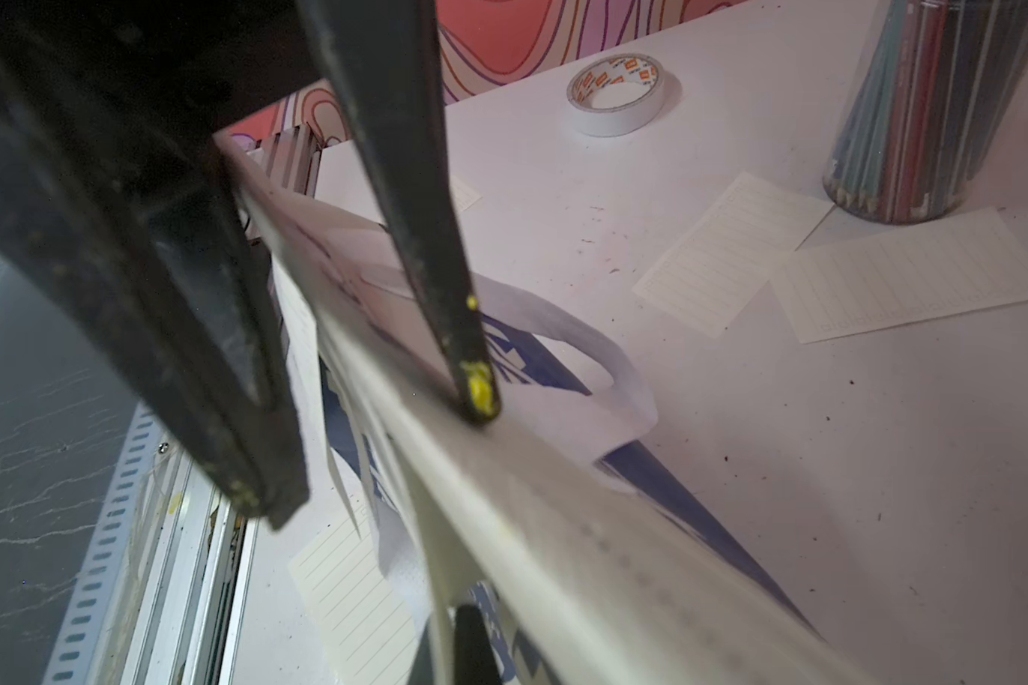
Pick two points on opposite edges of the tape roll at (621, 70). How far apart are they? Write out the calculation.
True size ≈ 9.2 cm
Edge pixels: (567, 99), (663, 91)
Apparent size = sqrt((663 - 567)^2 + (99 - 91)^2) = 96 px
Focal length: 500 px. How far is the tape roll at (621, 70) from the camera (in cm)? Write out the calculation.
Distance = focal length * true size / apparent size = 500 * 9.2 / 96 = 47.9 cm
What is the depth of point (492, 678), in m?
0.075
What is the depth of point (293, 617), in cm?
33.1
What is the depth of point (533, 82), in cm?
58.6
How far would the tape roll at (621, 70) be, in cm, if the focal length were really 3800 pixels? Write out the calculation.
Distance = focal length * true size / apparent size = 3800 * 9.2 / 96 = 364.2 cm
